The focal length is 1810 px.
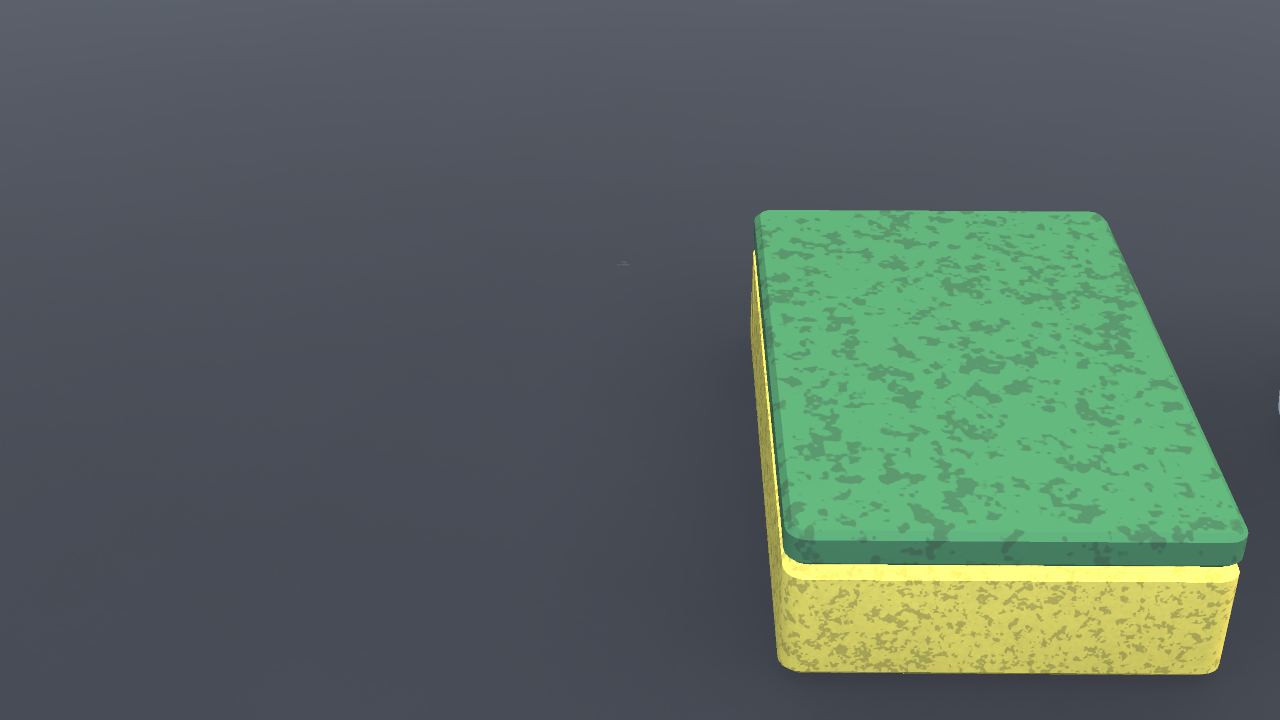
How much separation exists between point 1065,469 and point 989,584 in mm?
22

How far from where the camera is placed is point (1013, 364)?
29.0cm

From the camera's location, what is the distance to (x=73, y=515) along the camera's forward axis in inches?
11.82

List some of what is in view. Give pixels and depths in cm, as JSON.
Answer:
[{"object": "sponge", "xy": [979, 452], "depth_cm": 26.9}]

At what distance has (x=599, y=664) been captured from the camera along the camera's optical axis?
0.269m

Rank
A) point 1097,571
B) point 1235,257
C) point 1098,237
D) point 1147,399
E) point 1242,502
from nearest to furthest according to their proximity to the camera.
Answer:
point 1097,571 < point 1147,399 < point 1242,502 < point 1098,237 < point 1235,257

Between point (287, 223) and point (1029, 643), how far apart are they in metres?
0.197

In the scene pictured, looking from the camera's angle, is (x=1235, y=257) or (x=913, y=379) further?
(x=1235, y=257)

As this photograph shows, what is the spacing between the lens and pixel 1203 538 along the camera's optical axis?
0.826ft

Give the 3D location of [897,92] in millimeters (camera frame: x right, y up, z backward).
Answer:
(64, 67, -450)

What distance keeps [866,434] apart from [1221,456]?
8.0 centimetres

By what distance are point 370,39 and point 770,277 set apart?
0.204m

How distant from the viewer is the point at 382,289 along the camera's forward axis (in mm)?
365

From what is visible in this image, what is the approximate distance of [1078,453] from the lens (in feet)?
0.881

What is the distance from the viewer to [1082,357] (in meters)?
0.292

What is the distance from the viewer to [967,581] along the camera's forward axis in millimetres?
256

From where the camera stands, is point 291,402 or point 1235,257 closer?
point 291,402

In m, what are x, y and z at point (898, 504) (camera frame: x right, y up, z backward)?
(0.037, -0.021, -0.258)
